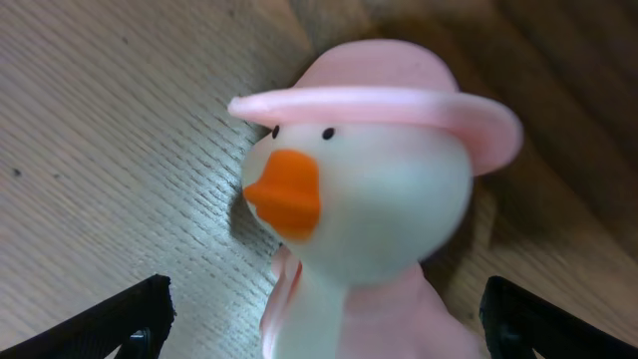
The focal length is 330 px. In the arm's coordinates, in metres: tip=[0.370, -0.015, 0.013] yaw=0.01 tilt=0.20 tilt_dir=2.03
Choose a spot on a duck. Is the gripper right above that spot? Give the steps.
Duck: at (373, 154)
Where the gripper would land: (318, 294)
Gap right in the image ≈ 0.012 m
Gap up in the image ≈ 0.047 m
Image right, in the arm's axes = (cos(yaw), sin(yaw)) = (cos(0.01), sin(0.01)) = (1.000, 0.010)
Image up, in the arm's axes = (-sin(yaw), cos(yaw)) = (-0.010, 1.000)
Move = gap right × image right + gap up × image up = 0.012 × (1.000, 0.010) + 0.047 × (-0.010, 1.000) = (0.012, 0.047) m
New position = tip + move = (0.370, -0.015) + (0.012, 0.047) = (0.382, 0.032) m
Distance to move = √(0.012² + 0.047²) = 0.049 m
Lined up (within 0.02 m)? 0.049 ≥ 0.02, so no
